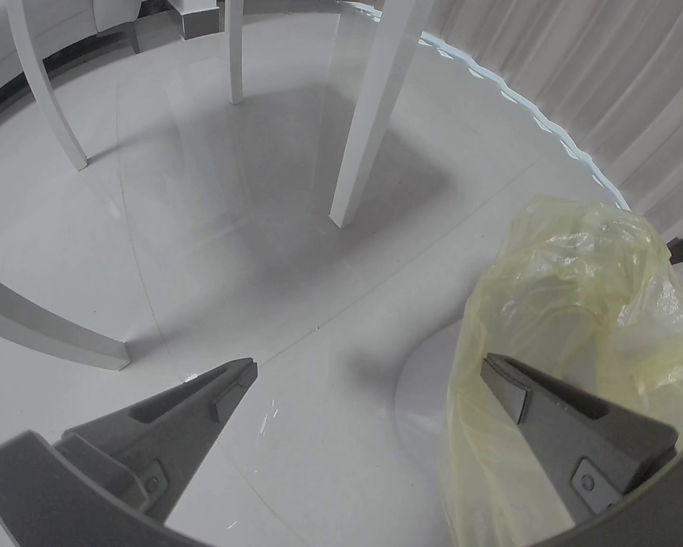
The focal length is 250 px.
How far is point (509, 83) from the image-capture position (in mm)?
818

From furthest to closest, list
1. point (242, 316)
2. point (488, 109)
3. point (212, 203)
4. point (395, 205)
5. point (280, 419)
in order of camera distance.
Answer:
point (488, 109) → point (395, 205) → point (212, 203) → point (242, 316) → point (280, 419)

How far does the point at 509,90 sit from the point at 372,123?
1267 millimetres

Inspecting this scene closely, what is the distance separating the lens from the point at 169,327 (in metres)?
0.255

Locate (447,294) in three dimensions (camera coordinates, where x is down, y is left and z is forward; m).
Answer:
(0.033, -0.151, 0.335)

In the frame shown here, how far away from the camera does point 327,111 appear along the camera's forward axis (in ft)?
1.524

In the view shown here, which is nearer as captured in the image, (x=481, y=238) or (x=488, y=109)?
(x=481, y=238)

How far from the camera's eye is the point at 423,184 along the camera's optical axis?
0.420 metres

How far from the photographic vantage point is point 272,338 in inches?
10.81

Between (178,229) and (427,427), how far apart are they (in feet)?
1.316

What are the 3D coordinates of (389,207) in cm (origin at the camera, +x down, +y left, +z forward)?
(-10.5, -7.7, 38.1)

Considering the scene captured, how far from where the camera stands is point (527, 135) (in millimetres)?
665

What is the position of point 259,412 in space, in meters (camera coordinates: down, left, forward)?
(0.148, 0.087, 0.241)

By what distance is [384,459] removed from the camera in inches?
9.45

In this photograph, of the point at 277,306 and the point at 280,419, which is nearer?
the point at 280,419

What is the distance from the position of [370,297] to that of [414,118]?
484 millimetres

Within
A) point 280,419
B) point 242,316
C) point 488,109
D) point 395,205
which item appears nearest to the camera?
point 280,419

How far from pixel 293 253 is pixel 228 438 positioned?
0.748 ft

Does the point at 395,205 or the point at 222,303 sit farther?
the point at 395,205

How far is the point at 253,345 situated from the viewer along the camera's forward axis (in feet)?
0.879

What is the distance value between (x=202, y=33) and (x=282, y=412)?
3.671 feet

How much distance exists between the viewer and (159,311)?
25.9cm

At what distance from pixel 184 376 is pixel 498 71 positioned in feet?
5.248
